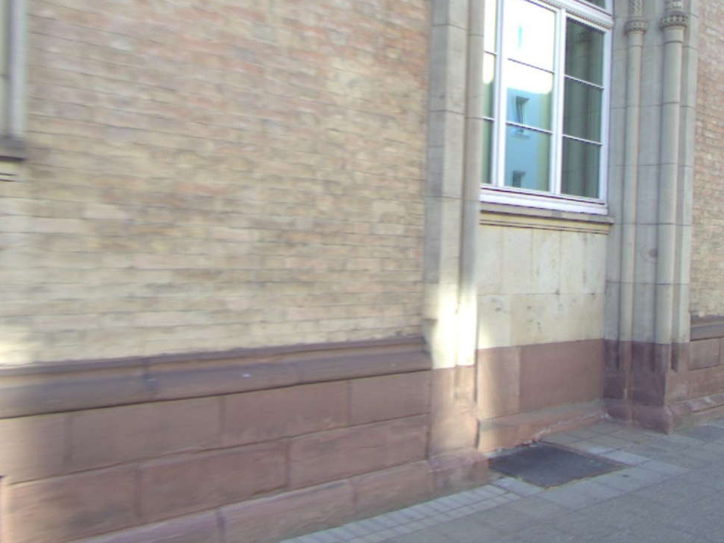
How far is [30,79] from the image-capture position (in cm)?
295

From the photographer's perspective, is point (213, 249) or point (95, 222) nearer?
point (95, 222)

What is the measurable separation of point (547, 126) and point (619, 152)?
93 cm

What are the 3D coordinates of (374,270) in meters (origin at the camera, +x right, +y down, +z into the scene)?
(0.07, -0.01, 4.20)

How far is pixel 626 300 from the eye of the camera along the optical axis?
256 inches

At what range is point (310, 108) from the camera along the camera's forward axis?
12.7 ft

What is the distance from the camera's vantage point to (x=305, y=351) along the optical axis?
3862 millimetres

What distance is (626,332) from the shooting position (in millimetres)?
6507

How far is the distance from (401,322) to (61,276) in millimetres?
1970

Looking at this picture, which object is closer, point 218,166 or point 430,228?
point 218,166

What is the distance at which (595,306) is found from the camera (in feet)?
21.3

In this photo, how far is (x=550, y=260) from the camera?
6027 mm

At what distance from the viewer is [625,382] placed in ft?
21.4

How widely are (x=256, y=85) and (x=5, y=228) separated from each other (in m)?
1.37

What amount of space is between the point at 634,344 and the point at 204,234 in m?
4.43

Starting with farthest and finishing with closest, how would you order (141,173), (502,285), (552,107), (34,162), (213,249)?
(552,107)
(502,285)
(213,249)
(141,173)
(34,162)

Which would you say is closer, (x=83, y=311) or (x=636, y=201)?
(x=83, y=311)

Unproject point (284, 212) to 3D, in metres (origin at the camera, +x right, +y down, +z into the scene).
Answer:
(-0.39, -0.29, 3.78)

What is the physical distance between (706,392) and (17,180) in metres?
6.11

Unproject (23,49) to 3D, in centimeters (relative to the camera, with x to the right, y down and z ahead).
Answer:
(-133, -84, 291)

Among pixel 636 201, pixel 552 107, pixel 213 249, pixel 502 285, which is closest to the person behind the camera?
pixel 213 249

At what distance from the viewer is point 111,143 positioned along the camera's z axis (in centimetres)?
317

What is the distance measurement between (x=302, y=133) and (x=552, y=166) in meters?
2.86
